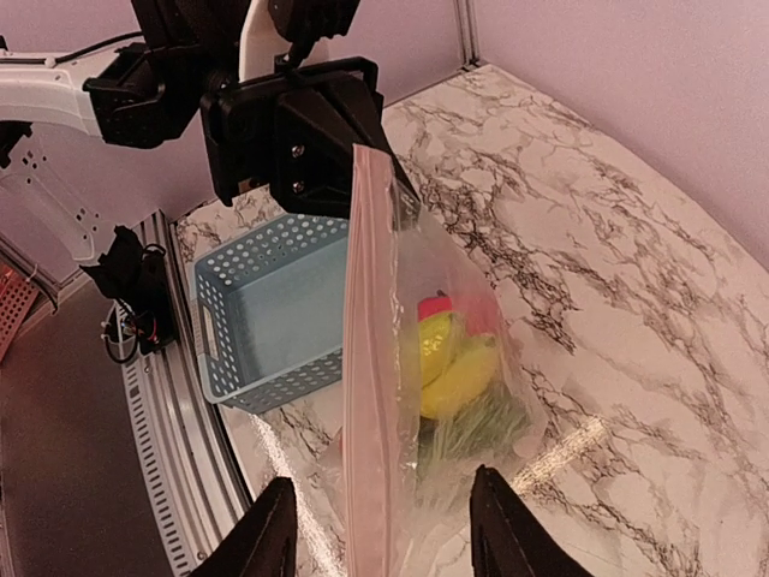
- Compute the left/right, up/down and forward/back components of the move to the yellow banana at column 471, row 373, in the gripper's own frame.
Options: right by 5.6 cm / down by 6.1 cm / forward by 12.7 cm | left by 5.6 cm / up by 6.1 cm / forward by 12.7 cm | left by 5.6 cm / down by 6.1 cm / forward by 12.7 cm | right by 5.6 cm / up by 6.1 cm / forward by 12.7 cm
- right by 5.6 cm / down by 6.1 cm / forward by 12.7 cm
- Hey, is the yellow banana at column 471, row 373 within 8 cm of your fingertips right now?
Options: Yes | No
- No
